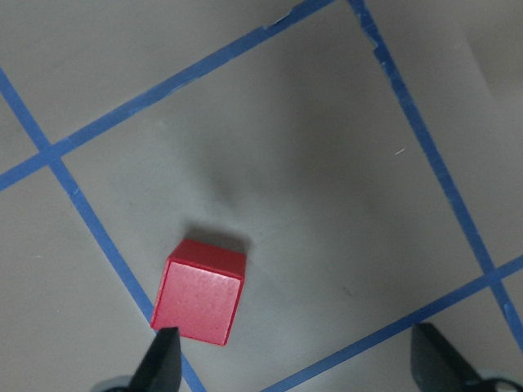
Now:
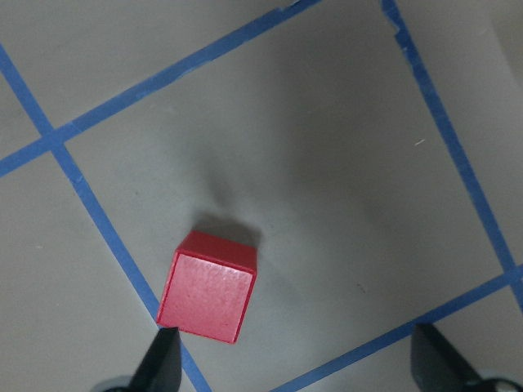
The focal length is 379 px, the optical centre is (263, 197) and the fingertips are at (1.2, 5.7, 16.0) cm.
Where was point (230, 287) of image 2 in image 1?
[219, 292]
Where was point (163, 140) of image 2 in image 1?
[155, 153]
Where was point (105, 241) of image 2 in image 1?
[101, 250]
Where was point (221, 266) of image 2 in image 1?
[210, 273]
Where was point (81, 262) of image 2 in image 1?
[79, 270]
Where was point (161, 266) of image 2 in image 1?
[155, 273]
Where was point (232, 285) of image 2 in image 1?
[221, 291]
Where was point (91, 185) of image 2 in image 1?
[88, 197]
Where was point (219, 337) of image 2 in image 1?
[210, 340]
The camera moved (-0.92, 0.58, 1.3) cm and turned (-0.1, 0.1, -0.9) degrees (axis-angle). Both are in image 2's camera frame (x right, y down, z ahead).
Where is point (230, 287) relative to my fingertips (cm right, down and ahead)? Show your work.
Same point in image 1: (219, 292)
Lens distortion: small
Without the rotation = (219, 292) rotated by (0.1, -0.1, 0.9) degrees = (217, 291)
Parallax in x = 217 - 230 = -13 px
Pixels from centre = 217 - 263 = -46 px
Depth = (focal length × move right - pixels from centre × move ahead) / parallax = (379 × (-0.92) - (-46) × 1.3) / (-13) = (-348.68 - (-59.8)) / (-13) = -288.88 / (-13) = 22.2 cm
Right of the camera = (x - centre x) × depth / focal length = (230 - 263) × 22.2 / 379 = -1.9 cm
Down from the camera = (y - centre y) × depth / focal length = (287 - 197) × 22.2 / 379 = 5.3 cm
From the fingertips = (right, down, depth) - fingertips = (-1.9, 5.3, 22.2) - (1.2, 5.7, 16.0) = (-3.1, -0.4, 6.2) cm
Would closing now pinch that exact spot? no
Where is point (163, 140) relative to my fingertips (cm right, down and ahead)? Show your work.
Same point in image 1: (155, 153)
Lens distortion: small
Without the rotation = (155, 153) rotated by (0.1, -0.1, 0.9) degrees = (155, 151)
Parallax in y = 151 - 140 = 11 px
Pixels from centre = 151 - 197 = -46 px
Depth = (focal length × move down - pixels from centre × move ahead) / parallax = (379 × 0.58 - (-46) × 1.3) / 11 = (219.82 - (-59.8)) / 11 = 279.62 / 11 = 25.4 cm
Right of the camera = (x - centre x) × depth / focal length = (163 - 263) × 25.4 / 379 = -6.7 cm
Down from the camera = (y - centre y) × depth / focal length = (140 - 197) × 25.4 / 379 = -3.8 cm
From the fingertips = (right, down, depth) - fingertips = (-6.7, -3.8, 25.4) - (1.2, 5.7, 16.0) = (-7.9, -9.5, 9.4) cm
Would closing now pinch that exact spot? no
